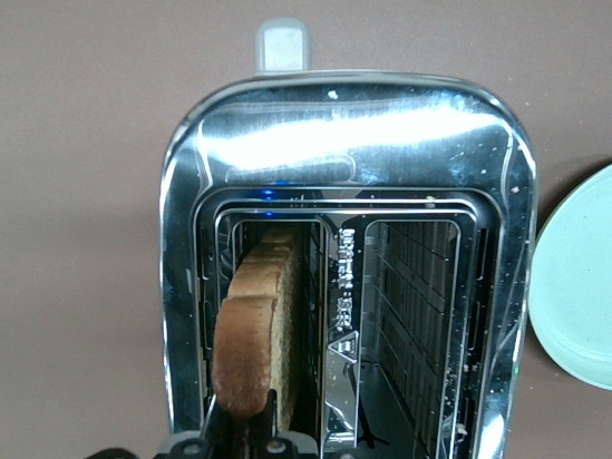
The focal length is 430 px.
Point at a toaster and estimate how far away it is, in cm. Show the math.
Pixel: (402, 173)
Endpoints: (160, 262), (524, 302)
Size in pixels = √((524 − 160)² + (302 − 262)²) = 366 px
Real size ≈ 14.8 cm
Depth = focal length × real size ÷ size in pixels = 430 × 14.8 ÷ 366 = 17.4 cm
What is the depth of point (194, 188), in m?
0.164
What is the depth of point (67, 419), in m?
0.397
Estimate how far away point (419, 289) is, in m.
0.214
